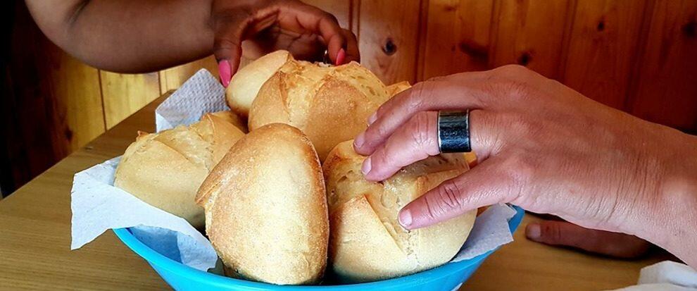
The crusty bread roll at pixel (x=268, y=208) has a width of 0.085m.
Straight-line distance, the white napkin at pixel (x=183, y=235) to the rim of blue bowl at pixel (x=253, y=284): 0.065m.
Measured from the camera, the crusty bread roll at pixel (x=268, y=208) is 0.470m away.
